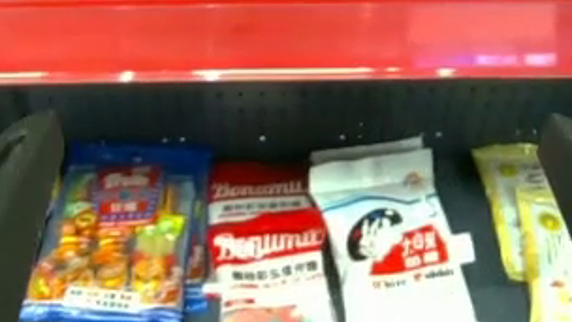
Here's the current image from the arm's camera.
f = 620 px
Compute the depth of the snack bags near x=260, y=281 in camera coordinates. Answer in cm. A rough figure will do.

Approximately 61 cm.

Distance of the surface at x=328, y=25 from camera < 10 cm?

No

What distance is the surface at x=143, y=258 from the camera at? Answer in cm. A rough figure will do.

Maybe 63 cm.

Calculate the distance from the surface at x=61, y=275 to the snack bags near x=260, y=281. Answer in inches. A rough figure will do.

About 8 in apart.

